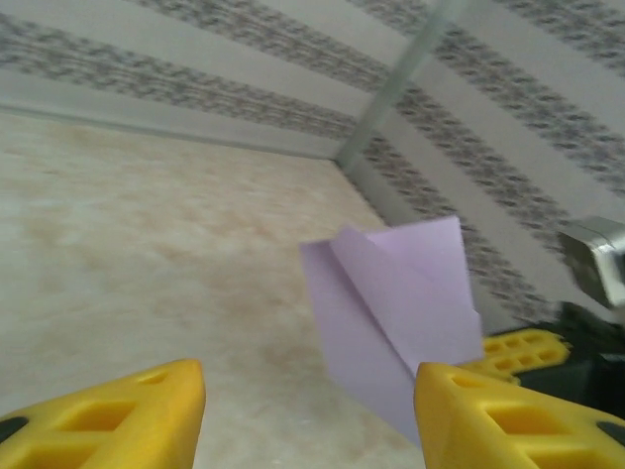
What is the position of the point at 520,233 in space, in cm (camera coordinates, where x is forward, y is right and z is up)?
(72.7, 38.7, 0.2)

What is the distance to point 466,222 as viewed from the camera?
2.620ft

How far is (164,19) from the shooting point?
0.56 meters

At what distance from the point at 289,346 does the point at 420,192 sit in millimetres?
542

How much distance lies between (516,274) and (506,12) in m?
0.49

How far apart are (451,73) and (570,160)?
296mm

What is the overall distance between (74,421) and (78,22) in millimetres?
593

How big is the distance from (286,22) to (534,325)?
619 millimetres

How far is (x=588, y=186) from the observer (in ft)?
2.14

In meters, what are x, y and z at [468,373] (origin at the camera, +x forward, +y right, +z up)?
(0.085, 0.034, -0.030)

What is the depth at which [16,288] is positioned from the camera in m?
0.34

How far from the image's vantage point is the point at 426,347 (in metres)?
0.23

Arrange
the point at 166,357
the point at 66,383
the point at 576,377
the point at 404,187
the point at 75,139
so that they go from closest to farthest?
the point at 576,377, the point at 66,383, the point at 166,357, the point at 75,139, the point at 404,187

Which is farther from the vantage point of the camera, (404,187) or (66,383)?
(404,187)

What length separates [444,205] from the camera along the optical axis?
2.728 ft

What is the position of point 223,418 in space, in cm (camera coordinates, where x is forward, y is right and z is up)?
(35.1, -8.1, -16.8)

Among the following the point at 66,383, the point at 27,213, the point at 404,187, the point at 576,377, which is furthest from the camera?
the point at 404,187

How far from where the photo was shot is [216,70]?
0.66 meters

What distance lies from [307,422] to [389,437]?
107 millimetres

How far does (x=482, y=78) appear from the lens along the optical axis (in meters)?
0.77

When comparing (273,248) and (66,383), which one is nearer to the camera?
(66,383)

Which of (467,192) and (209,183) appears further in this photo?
(467,192)

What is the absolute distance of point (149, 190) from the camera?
52.1cm
